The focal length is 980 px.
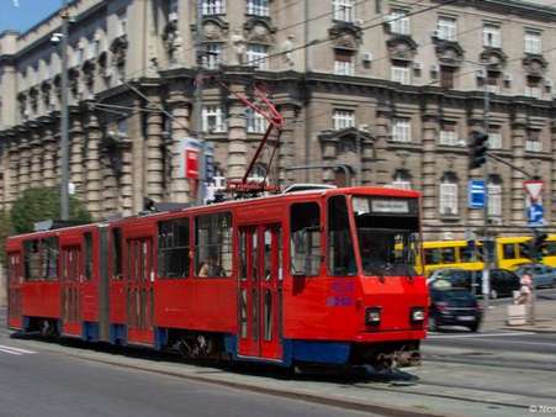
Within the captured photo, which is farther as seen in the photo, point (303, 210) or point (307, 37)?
point (307, 37)

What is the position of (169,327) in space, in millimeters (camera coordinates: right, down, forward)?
(-2105, 2309, 19011)

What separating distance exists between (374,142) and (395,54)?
5731mm

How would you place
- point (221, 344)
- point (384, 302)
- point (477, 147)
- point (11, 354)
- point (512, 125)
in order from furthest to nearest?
point (512, 125) > point (477, 147) > point (11, 354) > point (221, 344) > point (384, 302)

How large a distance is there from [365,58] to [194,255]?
3902cm

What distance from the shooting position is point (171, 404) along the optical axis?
13098 mm

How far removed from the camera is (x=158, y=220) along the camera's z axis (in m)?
19.5

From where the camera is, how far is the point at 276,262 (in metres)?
15.8

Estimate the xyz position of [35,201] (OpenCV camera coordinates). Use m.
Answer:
(-14.95, -0.42, 60.10)

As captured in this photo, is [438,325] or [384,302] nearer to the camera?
[384,302]

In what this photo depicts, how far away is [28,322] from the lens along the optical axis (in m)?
27.5

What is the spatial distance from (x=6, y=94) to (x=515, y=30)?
129 feet

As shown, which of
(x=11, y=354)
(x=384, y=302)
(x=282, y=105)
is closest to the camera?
(x=384, y=302)

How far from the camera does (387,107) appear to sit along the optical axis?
57.1 meters

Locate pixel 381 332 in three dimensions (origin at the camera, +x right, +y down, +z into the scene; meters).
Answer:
(1.53, 1.83, 14.58)

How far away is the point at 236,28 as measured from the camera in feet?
174

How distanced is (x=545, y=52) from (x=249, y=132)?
2355cm

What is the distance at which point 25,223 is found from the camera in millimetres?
60425

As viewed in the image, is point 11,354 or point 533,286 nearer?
point 11,354

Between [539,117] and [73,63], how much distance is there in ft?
102

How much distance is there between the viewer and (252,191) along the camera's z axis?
66.7ft

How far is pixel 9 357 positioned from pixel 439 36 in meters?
43.9

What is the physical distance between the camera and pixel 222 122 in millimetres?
52500
